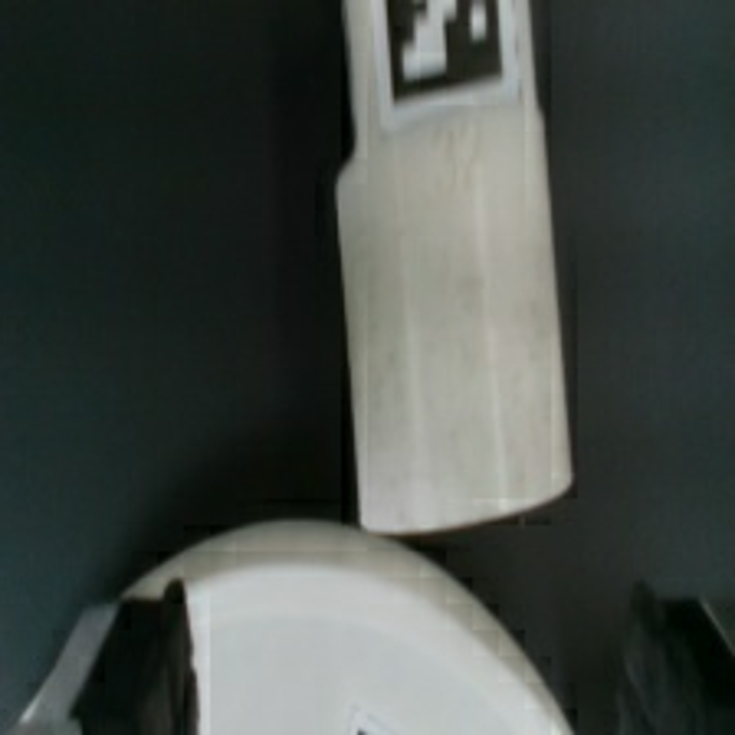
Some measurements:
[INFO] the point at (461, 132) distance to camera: 86 mm
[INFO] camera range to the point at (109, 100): 122 mm
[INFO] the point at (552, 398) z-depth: 91 mm
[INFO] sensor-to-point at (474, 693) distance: 128 mm
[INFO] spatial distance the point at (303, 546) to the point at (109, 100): 74 mm
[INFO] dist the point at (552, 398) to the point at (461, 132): 31 mm
